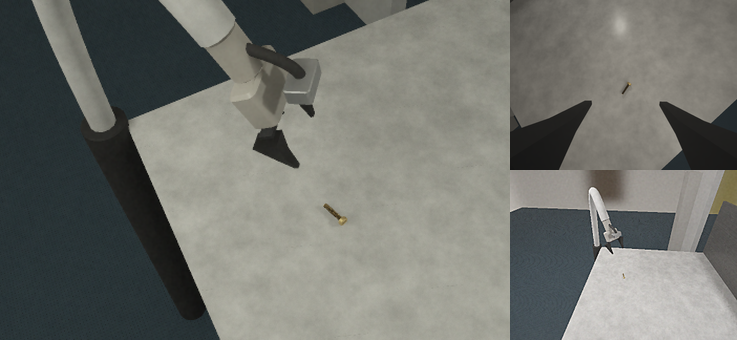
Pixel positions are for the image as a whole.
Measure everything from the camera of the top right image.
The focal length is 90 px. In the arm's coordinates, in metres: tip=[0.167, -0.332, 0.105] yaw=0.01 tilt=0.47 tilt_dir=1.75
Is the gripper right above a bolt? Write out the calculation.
Bolt: at (626, 87)
Where the gripper would land: (630, 100)
Offset right in the picture ≈ -0.013 m
Offset up in the picture ≈ 0.042 m
Picture right, in the arm's axes = (cos(yaw), sin(yaw)) = (cos(0.01), sin(0.01)) = (1.000, 0.010)
Picture up, in the arm's axes = (-sin(yaw), cos(yaw)) = (-0.010, 1.000)
Move = offset right × picture right + offset up × picture up = -0.013 × (1.000, 0.010) + 0.042 × (-0.010, 1.000) = (-0.013, 0.042) m
Target = tip + move = (0.167, -0.332) + (-0.013, 0.042) = (0.154, -0.290) m
Distance to move = √((-0.013)² + 0.042²) = 0.044 m
Lined up (within 0.02 m)? 0.044 ≥ 0.02, so no
